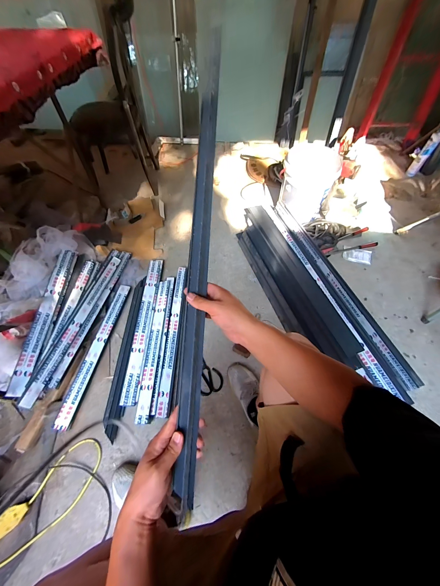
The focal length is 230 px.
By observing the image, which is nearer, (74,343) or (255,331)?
(255,331)

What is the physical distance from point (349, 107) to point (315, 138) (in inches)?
18.43

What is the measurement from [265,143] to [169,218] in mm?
1325

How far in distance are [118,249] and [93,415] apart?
845 mm

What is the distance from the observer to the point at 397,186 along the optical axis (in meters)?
1.807

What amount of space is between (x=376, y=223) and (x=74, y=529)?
2.183 meters

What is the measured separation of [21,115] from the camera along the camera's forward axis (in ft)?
2.072

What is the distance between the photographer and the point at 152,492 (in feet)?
1.208

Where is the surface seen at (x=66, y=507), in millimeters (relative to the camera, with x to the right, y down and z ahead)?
(-523, 732, 775)

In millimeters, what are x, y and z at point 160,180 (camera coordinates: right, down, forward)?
(-475, -905, 1823)

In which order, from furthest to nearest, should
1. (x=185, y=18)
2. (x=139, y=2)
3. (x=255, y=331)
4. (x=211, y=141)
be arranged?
(x=185, y=18)
(x=139, y=2)
(x=211, y=141)
(x=255, y=331)

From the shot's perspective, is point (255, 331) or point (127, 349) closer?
point (255, 331)

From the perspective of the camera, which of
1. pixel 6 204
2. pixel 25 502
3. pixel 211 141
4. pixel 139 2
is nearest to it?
pixel 211 141

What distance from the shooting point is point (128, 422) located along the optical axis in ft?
2.906

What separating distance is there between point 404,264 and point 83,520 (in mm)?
1930

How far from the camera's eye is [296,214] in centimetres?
141.9

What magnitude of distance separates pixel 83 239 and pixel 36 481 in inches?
40.76

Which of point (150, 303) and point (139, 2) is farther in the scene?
point (139, 2)

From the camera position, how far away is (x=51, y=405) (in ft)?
2.924

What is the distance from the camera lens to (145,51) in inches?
69.76

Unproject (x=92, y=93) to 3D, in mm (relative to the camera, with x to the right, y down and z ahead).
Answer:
(-1069, -1676, 1905)

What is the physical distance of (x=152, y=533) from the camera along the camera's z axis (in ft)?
1.198

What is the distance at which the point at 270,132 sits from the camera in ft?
6.902
